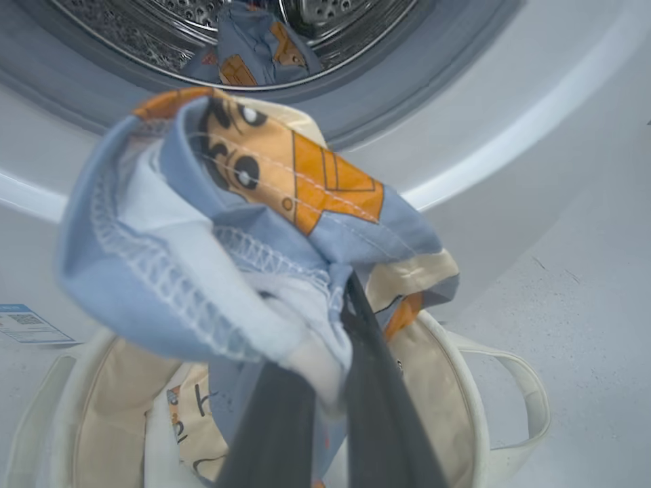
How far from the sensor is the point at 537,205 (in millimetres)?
279

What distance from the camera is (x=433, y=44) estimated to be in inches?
6.70

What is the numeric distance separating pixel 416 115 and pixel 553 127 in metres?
0.092

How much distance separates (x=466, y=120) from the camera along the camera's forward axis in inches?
8.32

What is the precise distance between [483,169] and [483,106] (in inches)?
1.85

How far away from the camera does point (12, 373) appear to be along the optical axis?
40.1cm

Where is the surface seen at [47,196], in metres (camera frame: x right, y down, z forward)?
(-0.182, -0.032, 0.221)

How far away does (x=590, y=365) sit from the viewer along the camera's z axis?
51.3 centimetres

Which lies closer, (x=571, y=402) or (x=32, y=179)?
(x=32, y=179)

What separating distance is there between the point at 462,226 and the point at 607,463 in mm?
443

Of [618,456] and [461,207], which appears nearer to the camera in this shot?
[461,207]

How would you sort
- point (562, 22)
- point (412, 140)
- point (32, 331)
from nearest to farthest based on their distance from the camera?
point (562, 22)
point (412, 140)
point (32, 331)

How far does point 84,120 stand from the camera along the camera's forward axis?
0.613ft

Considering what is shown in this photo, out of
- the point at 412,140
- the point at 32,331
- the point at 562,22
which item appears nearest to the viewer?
the point at 562,22

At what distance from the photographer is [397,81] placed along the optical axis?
18.7 cm

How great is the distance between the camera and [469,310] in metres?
0.543

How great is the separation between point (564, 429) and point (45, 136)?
0.650m

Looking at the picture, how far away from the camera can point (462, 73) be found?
0.616 ft

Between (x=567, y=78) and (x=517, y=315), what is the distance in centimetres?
46.5

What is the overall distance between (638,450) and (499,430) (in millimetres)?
227

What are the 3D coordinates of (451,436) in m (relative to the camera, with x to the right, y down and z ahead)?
(0.091, 0.140, 0.236)

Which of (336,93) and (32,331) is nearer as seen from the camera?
(336,93)

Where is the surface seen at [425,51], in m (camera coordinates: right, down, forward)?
(0.055, -0.105, 0.173)
